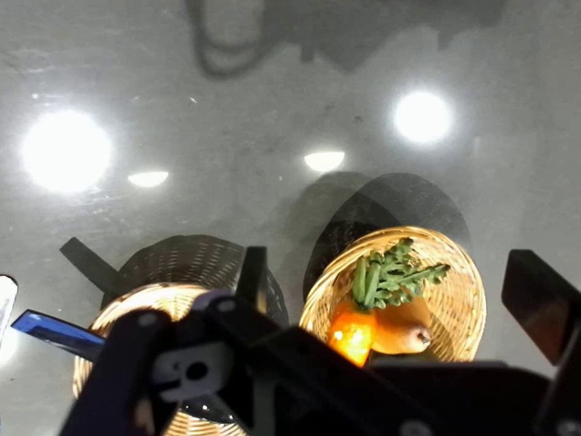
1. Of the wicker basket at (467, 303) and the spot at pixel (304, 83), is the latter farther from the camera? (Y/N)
N
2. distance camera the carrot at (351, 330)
Estimated at 35.1 centimeters.
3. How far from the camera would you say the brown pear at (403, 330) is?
About 34.1 centimeters.
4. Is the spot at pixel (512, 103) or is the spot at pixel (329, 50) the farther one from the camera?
It's the spot at pixel (512, 103).
